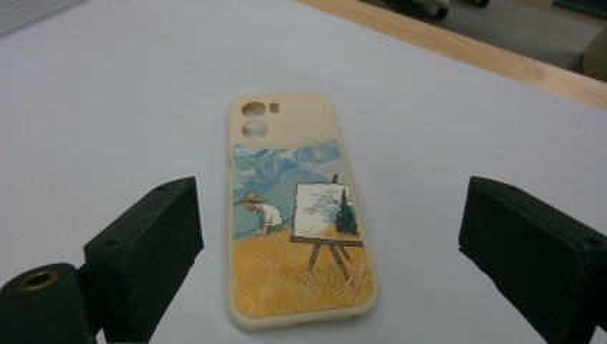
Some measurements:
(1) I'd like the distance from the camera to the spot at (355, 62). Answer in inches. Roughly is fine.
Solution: 12
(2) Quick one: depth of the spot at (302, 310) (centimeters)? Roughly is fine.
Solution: 16
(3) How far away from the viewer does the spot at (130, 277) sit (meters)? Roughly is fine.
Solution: 0.06
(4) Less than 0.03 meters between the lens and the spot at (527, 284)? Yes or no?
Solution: no
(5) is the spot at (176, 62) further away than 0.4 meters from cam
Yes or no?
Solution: no
